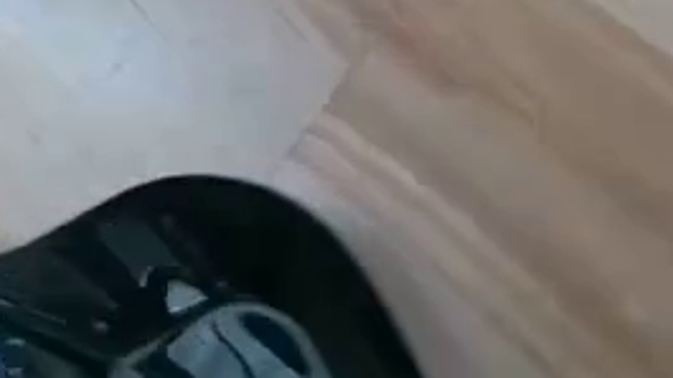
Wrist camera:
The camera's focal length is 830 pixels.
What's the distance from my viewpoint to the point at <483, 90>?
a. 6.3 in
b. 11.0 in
a.
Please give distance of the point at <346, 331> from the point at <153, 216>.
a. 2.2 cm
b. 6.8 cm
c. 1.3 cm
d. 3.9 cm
d.
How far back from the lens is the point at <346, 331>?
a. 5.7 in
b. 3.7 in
a.
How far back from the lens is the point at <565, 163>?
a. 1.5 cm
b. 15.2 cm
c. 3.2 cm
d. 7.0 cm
b.
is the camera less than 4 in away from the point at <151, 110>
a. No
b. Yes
a.
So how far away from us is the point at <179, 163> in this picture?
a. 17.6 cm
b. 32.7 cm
a.
